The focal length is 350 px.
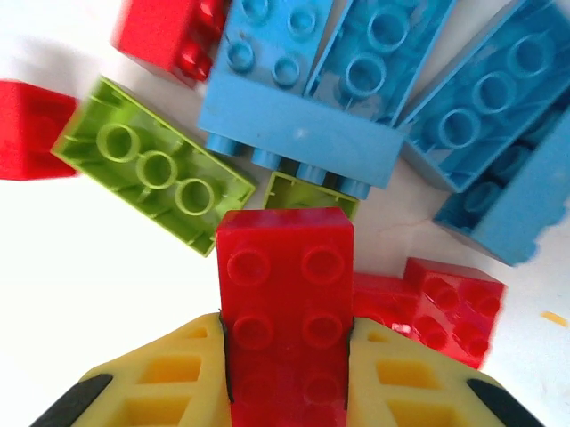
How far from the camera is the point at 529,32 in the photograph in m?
0.11

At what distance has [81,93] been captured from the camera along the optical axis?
0.14 metres

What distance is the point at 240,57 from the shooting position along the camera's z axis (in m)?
0.12

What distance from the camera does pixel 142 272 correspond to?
0.15m

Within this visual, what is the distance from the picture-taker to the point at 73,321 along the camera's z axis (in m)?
0.15

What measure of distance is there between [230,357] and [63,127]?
11.0 centimetres

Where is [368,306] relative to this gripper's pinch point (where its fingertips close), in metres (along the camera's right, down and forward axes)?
(0.030, 0.001, 0.035)

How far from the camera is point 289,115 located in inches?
4.30

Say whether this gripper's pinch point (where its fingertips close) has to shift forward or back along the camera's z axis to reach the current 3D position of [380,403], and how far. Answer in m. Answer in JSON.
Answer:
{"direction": "back", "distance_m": 0.039}

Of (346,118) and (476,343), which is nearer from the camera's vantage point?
(346,118)

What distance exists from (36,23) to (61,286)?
10.6 cm

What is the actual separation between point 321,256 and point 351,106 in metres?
0.07

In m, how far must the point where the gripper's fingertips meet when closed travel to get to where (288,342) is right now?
0.01

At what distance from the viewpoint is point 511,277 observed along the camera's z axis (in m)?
0.15

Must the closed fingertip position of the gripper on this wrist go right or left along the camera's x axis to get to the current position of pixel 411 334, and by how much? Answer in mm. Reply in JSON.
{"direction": "right", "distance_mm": 47}

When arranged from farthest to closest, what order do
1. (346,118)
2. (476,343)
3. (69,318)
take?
1. (69,318)
2. (476,343)
3. (346,118)

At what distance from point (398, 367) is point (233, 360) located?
0.03 metres

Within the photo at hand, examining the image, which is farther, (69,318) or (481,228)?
(69,318)

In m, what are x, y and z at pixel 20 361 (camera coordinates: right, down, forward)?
(-0.118, 0.067, 0.156)

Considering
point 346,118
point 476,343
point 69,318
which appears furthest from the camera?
point 69,318

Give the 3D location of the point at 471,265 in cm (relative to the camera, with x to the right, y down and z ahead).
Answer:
(8.0, 2.2, 14.8)

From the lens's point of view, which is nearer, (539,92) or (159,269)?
(539,92)

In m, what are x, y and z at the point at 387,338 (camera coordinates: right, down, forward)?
(0.024, 0.028, 0.079)

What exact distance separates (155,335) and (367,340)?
0.359ft

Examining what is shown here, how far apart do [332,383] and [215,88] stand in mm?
89

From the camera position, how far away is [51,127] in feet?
0.40

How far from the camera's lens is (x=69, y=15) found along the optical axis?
13.4 cm
